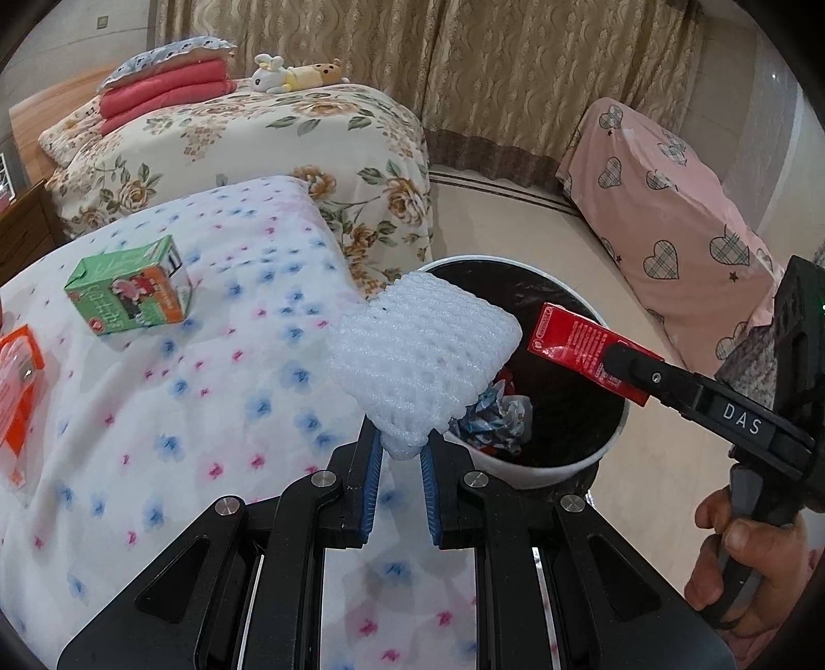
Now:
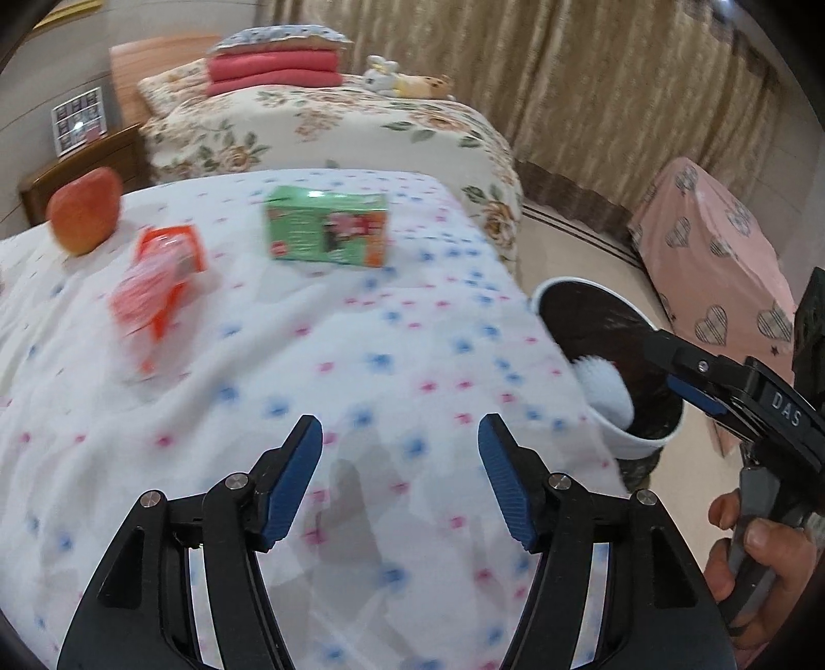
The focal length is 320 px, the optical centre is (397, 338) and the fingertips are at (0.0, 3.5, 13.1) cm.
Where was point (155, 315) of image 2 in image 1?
[9, 428]
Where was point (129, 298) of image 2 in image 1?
out of view
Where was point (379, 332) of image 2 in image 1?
[169, 409]
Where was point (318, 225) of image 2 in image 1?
[112, 296]
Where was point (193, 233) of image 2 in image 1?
[29, 332]
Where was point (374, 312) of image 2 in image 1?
[166, 384]
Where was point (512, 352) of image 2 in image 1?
[325, 402]
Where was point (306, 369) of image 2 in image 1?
[113, 463]
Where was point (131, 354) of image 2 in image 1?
[3, 467]
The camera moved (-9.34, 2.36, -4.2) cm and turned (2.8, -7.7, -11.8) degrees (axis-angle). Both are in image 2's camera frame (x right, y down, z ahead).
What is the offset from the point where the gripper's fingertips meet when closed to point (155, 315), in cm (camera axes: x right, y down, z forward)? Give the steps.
In image 1: (9, 428)
Lens distortion: too large to triangulate
Estimated depth ~ 13.7 cm
Right of the camera ~ -13.2 cm
Down from the camera ~ -1.2 cm
From the fingertips = (right, down, depth) - fingertips = (-13.2, -1.2, 13.7) - (0.0, 3.5, 13.1) = (-13.2, -4.7, 0.6) cm
Between the fingers? no
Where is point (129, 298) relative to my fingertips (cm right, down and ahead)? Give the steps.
In image 1: out of view, so can't triangulate
Estimated depth ~ 12.3 cm
Right of the camera ~ -14.1 cm
Down from the camera ~ -2.1 cm
From the fingertips = (right, down, depth) - fingertips = (-14.1, -2.1, 12.3) - (0.0, 3.5, 13.1) = (-14.1, -5.6, -0.8) cm
Between the fingers? no
